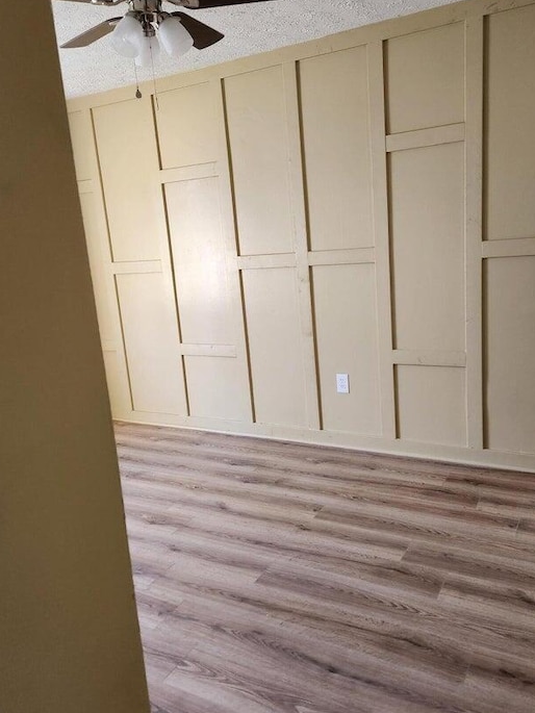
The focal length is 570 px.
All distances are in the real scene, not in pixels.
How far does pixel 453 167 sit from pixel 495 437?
1.49 m

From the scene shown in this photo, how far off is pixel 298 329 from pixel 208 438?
1.08 m

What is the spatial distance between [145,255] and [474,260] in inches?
91.6

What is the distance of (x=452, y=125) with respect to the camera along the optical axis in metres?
2.95

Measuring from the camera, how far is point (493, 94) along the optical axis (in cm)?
285

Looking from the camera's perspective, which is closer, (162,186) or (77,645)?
(77,645)

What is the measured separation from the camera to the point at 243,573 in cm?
240

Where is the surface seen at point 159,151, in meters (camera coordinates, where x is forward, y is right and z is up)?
(3.91, -0.74, 1.41)

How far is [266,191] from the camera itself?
357 centimetres

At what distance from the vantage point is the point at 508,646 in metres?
1.86

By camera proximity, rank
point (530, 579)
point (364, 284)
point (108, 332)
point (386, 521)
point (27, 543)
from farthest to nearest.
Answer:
point (108, 332)
point (364, 284)
point (386, 521)
point (530, 579)
point (27, 543)

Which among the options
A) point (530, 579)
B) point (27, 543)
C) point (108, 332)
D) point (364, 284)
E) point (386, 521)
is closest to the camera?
point (27, 543)

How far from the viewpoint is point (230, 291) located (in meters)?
3.86

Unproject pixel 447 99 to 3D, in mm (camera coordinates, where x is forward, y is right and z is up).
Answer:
(2944, 925, 1324)

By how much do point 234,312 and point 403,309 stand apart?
3.82ft

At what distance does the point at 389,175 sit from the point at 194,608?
2412mm

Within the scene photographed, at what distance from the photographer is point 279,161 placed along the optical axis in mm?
3483

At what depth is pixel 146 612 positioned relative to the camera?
2196mm

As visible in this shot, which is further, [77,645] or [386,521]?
[386,521]

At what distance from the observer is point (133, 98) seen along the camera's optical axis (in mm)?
3911

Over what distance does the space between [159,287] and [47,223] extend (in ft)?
11.4

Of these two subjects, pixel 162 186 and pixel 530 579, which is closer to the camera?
pixel 530 579

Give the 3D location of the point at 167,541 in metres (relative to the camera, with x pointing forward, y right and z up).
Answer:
(2.71, -0.48, -0.89)
